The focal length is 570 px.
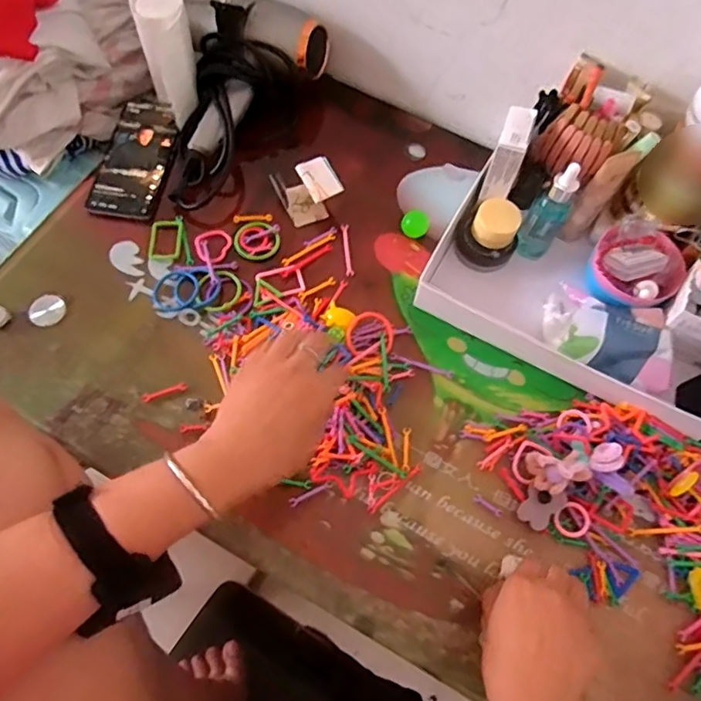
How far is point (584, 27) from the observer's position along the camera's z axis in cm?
52.3

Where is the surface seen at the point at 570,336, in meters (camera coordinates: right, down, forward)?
(0.200, -0.012, 0.520)

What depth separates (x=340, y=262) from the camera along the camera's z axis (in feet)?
1.97

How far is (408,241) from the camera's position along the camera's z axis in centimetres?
62.4

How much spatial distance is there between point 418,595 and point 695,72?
0.52m

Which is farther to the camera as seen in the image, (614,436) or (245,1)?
(245,1)

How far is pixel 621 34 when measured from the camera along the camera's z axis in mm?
512

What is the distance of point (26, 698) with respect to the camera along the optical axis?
35.5 centimetres

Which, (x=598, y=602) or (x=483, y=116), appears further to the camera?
(x=483, y=116)

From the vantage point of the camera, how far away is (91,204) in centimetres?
60.1

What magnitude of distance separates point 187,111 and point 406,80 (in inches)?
9.89

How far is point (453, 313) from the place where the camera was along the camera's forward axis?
580mm

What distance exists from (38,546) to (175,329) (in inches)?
10.32

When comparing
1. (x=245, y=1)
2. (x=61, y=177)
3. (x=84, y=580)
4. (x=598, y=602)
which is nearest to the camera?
(x=84, y=580)

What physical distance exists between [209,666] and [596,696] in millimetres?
436

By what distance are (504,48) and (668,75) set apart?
0.15m

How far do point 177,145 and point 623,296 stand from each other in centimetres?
49.5

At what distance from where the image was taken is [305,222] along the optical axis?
617mm

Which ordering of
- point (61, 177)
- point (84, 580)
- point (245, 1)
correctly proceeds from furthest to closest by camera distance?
point (61, 177) → point (245, 1) → point (84, 580)

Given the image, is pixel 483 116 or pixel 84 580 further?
pixel 483 116

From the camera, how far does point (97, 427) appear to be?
20.63 inches

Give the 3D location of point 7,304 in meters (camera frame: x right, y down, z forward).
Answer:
(-0.338, -0.045, 0.563)

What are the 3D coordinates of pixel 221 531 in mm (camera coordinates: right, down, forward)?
(-110, 154, 488)
